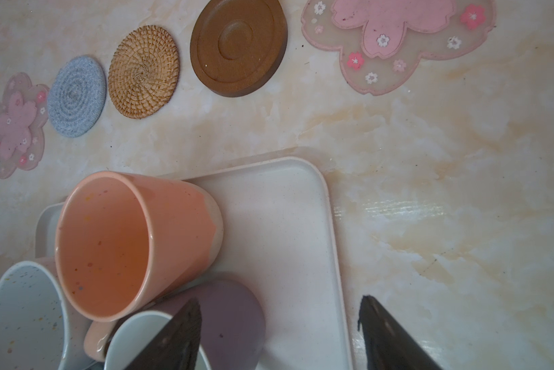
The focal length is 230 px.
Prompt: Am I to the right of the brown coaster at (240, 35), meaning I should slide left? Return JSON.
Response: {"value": true}

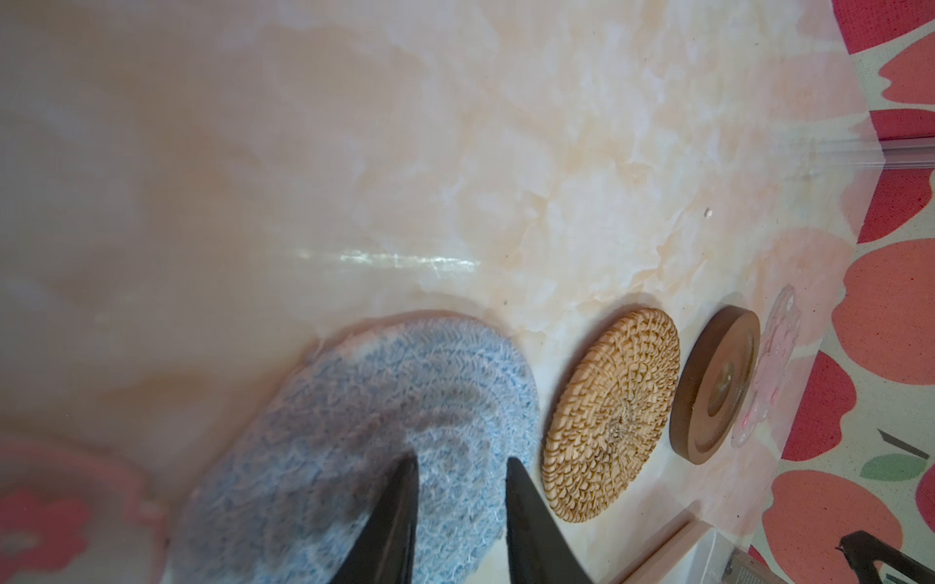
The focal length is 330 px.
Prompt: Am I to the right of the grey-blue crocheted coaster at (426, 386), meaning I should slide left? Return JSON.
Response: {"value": true}

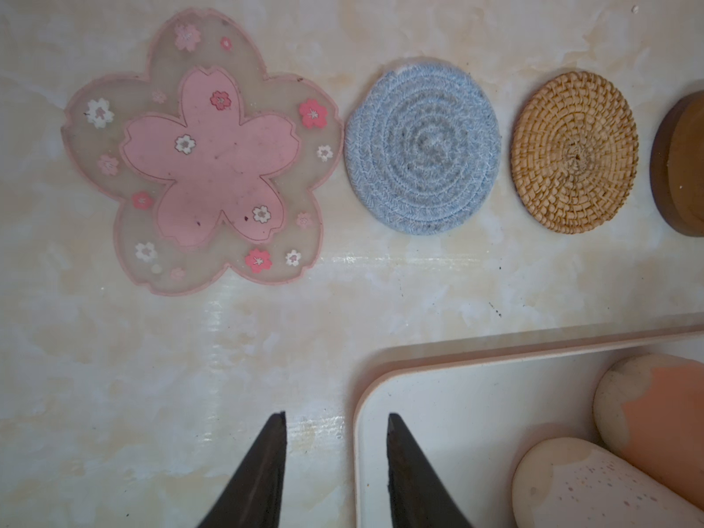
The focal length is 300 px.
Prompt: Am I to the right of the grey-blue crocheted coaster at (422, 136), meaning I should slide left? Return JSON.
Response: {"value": false}

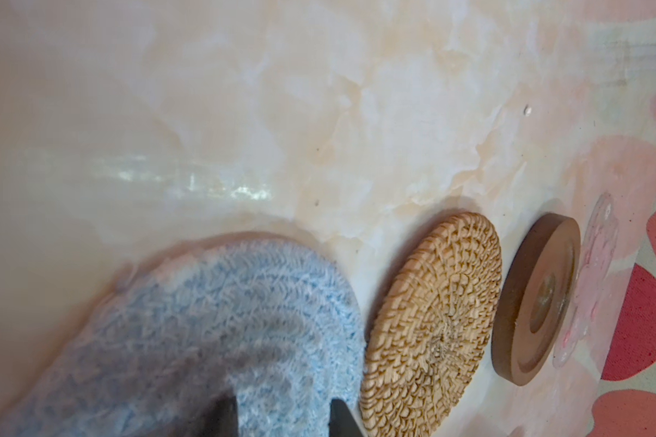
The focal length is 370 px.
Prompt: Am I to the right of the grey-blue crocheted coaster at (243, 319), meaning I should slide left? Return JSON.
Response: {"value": true}

